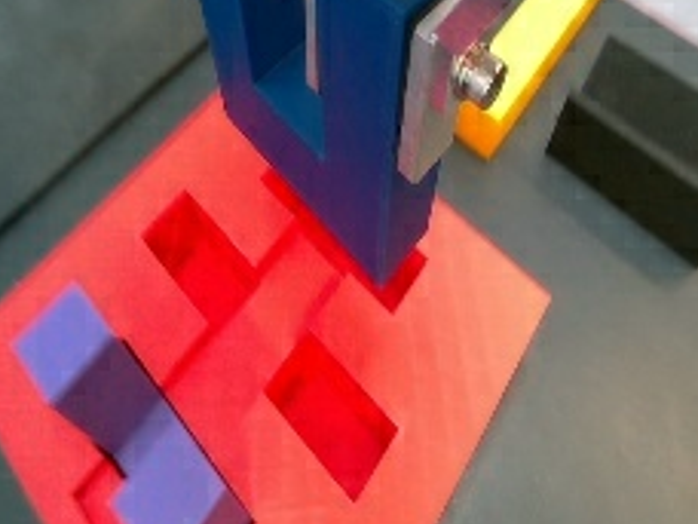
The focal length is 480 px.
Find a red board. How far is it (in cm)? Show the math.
Position in the image: (469, 314)
Edges: (32, 277), (451, 492)
Size in pixels = √((451 - 32)² + (492 - 277)²) = 471 px
Real size ≈ 24.1 cm
Distance = focal length × real size / size in pixels = 480 × 24.1 / 471 = 24.6 cm
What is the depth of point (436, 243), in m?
0.28
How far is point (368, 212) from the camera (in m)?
0.18
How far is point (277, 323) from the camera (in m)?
0.27
